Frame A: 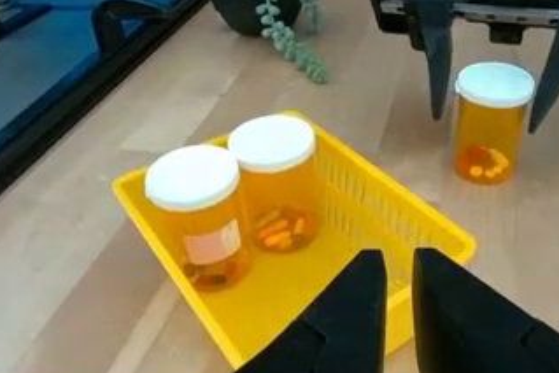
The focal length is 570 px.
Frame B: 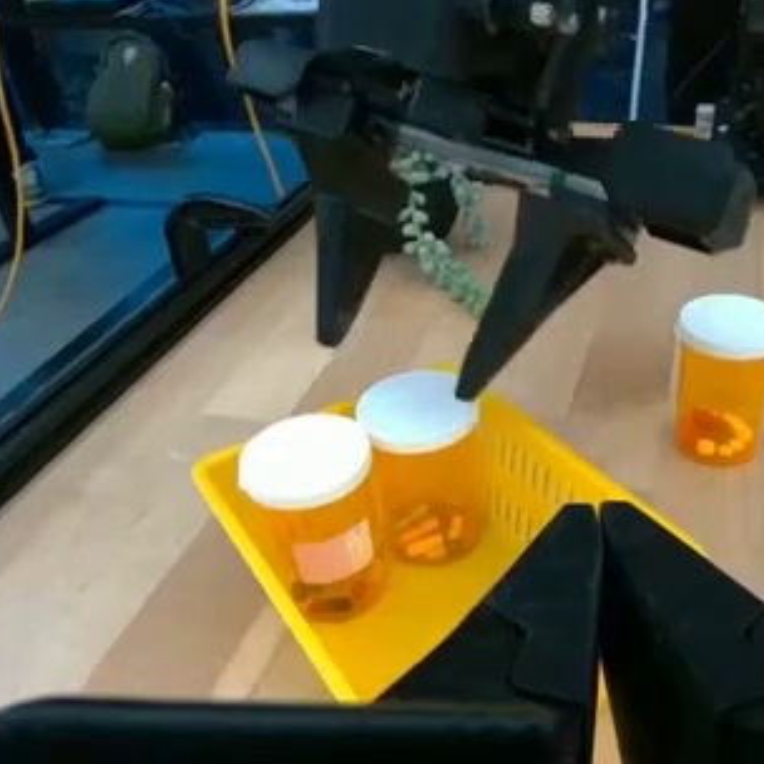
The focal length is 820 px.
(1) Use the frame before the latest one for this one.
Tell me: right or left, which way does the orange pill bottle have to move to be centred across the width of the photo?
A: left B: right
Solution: A
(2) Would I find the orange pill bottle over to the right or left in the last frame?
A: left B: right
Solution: B
